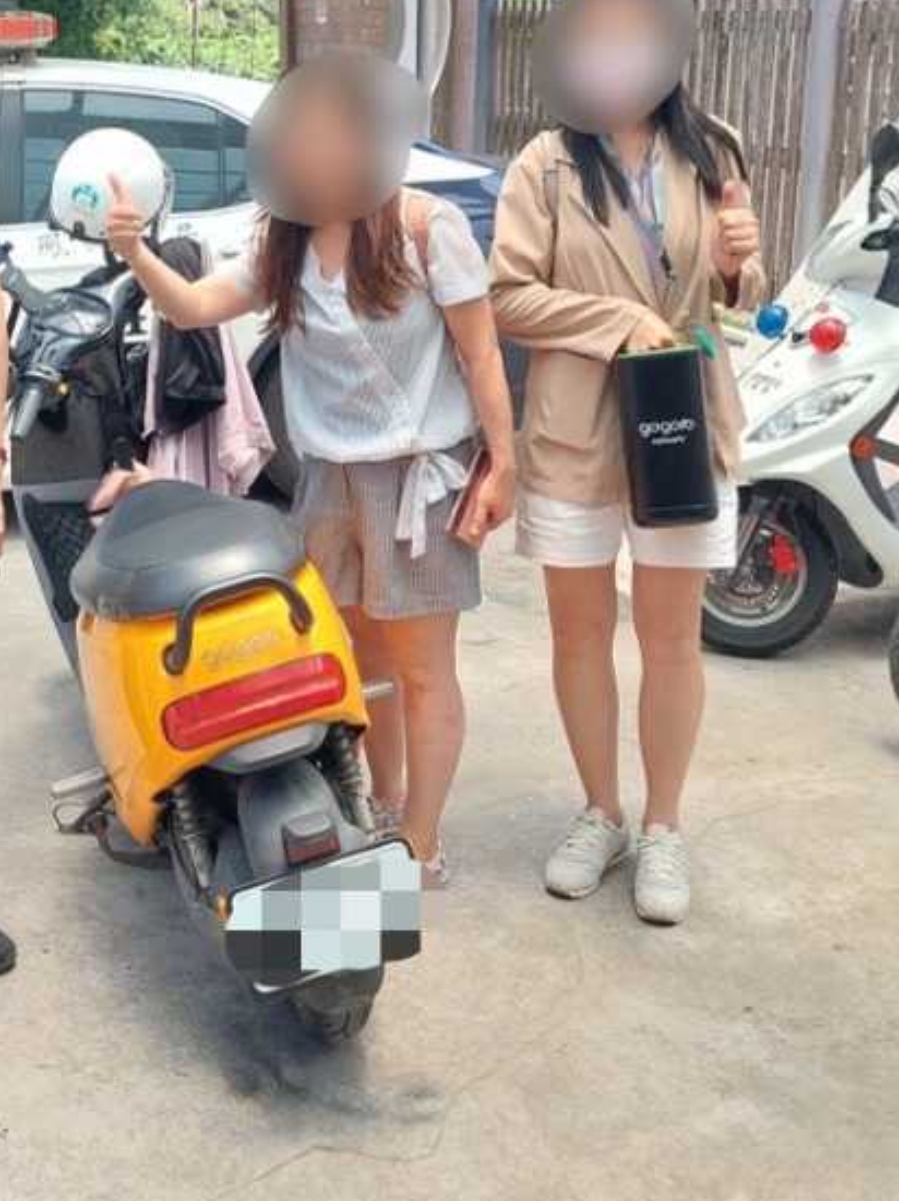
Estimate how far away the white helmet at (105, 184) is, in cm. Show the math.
Edges: (49, 185), (170, 184)
True size ≈ 22.8 cm
Size in pixels = sqrt((170 - 49)^2 + (185 - 184)^2) = 121 px
Focal length ≈ 1650 px
Distance = focal length * true size / size in pixels = 1650 * 22.8 / 121 = 310.9 cm
